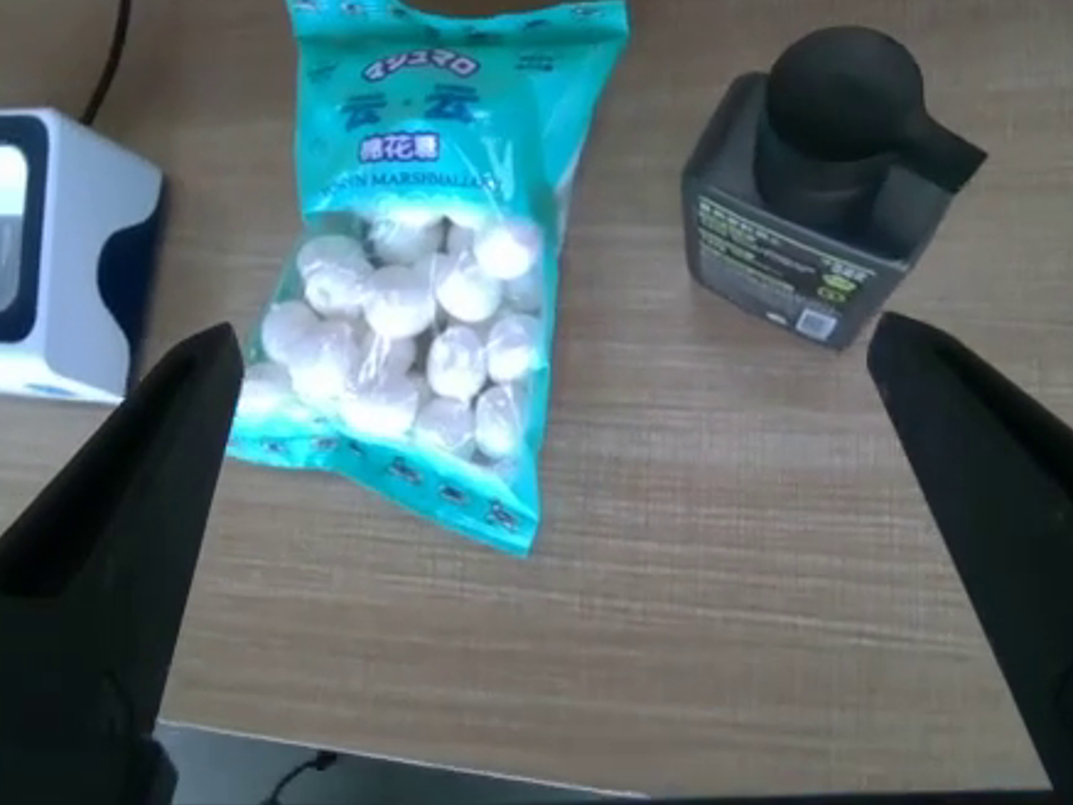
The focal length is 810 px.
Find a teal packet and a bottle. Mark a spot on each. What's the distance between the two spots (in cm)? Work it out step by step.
Teal packet: pixel (448, 101), depth ≈ 28.2 cm
Bottle: pixel (828, 170), depth ≈ 17.0 cm
Gap across the image ≈ 10.2 cm
Depth gap = 28.2 - 17.0 = 11.2 cm
Total distance = √(gap across the image² + depth gap²) = √(10.2² + 11.2²) = 15.1 cm
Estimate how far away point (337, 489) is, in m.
0.328
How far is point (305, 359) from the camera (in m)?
0.294
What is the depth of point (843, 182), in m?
0.174
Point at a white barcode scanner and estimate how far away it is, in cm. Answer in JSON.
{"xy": [20, 202], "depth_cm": 31.2}
